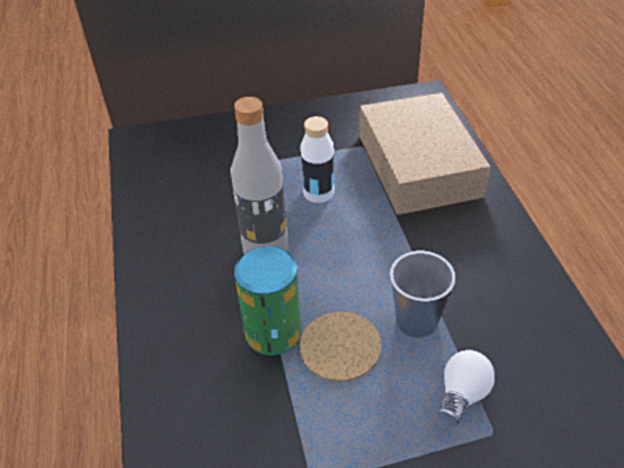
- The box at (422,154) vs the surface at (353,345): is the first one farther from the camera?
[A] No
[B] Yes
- B
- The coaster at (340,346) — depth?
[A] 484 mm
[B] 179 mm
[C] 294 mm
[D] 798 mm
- D
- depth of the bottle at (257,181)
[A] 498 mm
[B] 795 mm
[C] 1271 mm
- B
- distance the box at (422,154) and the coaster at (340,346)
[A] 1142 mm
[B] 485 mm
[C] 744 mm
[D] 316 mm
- D
